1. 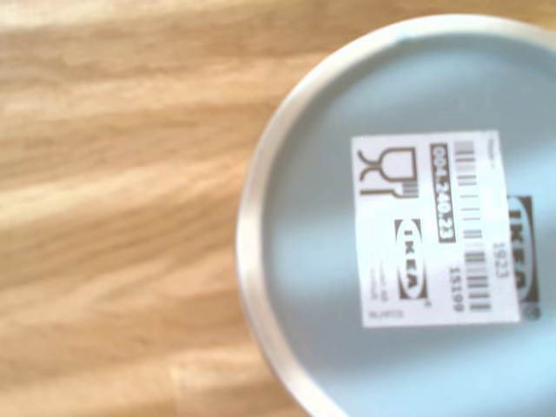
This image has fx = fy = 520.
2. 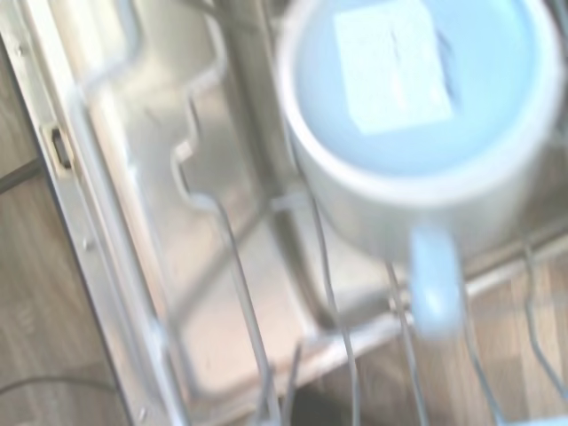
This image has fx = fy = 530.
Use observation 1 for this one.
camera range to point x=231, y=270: 17.1 cm
